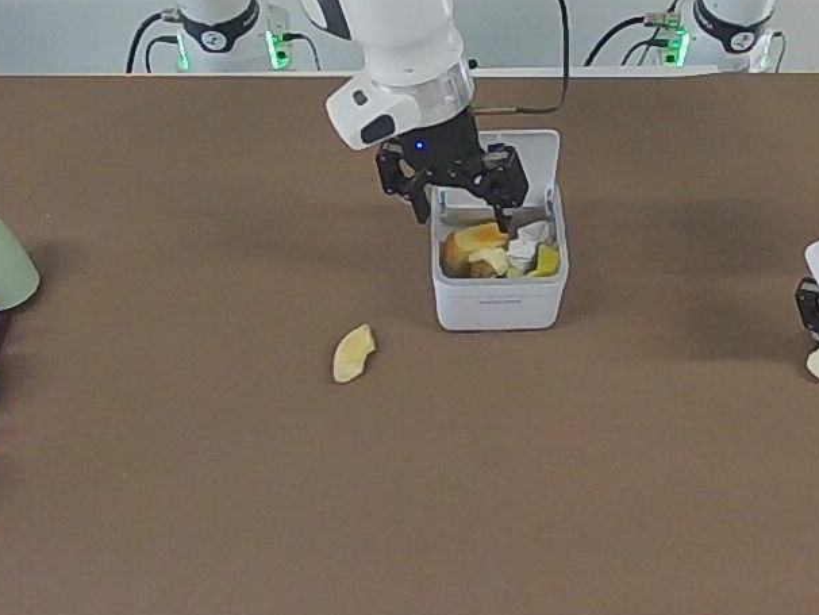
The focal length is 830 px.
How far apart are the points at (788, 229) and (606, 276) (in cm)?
25.6
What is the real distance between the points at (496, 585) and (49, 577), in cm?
44.3
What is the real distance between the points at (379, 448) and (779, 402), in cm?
45.4
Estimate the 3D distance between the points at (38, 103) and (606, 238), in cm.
83.1
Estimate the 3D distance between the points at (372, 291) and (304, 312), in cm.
8.5
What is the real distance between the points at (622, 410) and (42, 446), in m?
0.64
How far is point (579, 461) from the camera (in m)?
0.90
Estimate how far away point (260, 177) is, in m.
1.12
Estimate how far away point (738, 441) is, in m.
0.92
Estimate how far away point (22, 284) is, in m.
0.98
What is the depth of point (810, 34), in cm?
203.7
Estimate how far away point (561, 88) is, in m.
1.24
